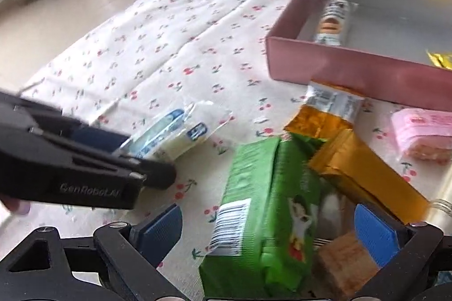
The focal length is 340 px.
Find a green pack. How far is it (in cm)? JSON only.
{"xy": [259, 255], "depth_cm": 13.8}
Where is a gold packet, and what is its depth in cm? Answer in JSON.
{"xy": [346, 162], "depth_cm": 18.9}
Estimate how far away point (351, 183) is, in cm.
18.3
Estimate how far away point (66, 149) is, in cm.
15.1
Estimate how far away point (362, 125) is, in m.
0.26
